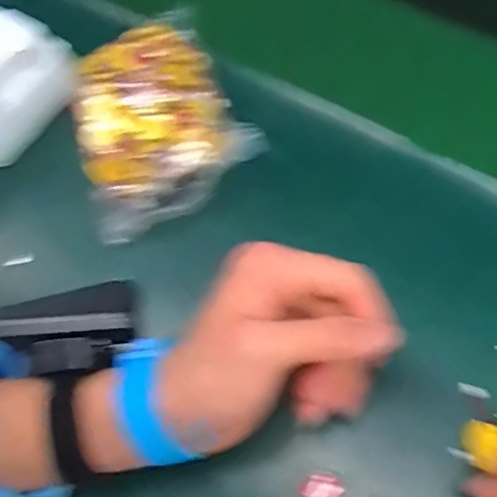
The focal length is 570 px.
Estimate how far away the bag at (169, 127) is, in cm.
39.8
